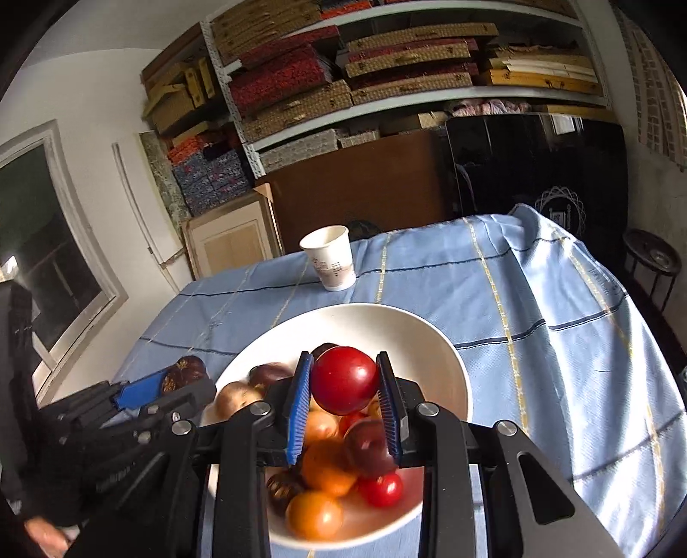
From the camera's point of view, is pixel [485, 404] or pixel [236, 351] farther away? pixel [236, 351]
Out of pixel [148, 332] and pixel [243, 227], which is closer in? pixel [148, 332]
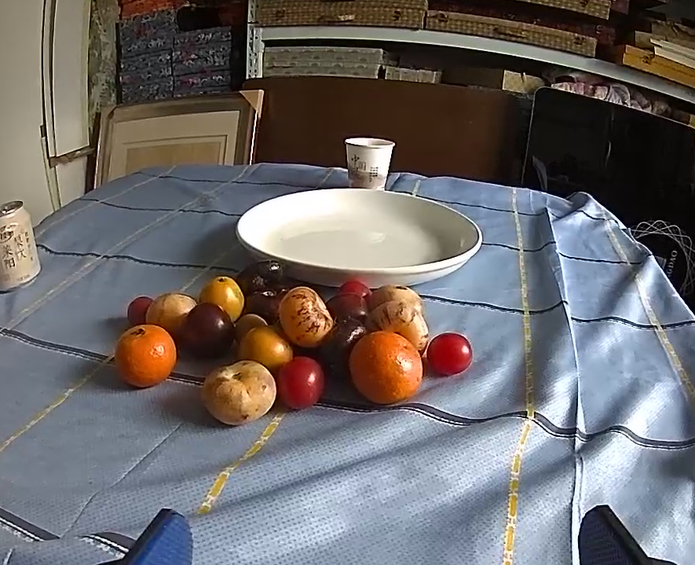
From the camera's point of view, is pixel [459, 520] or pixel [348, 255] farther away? pixel [348, 255]
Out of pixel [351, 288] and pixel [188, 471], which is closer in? pixel [188, 471]
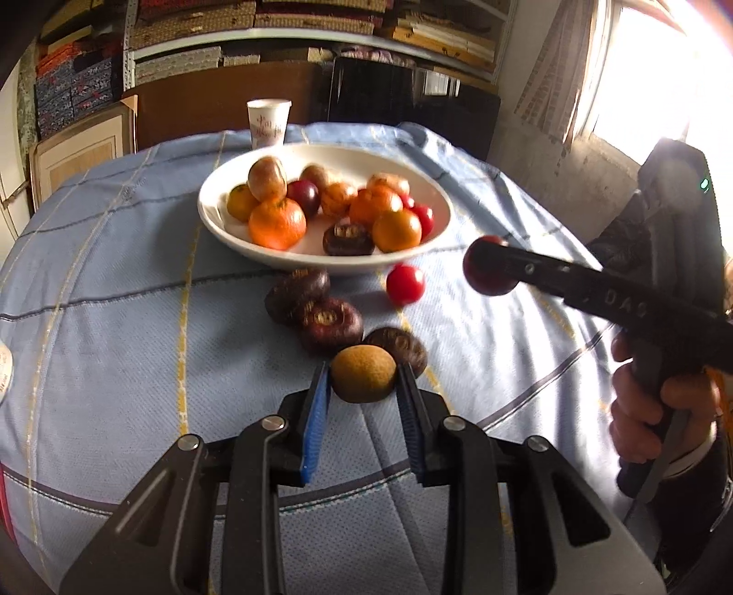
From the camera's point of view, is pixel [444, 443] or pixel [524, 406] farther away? pixel [524, 406]
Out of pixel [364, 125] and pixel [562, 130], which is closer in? pixel [364, 125]
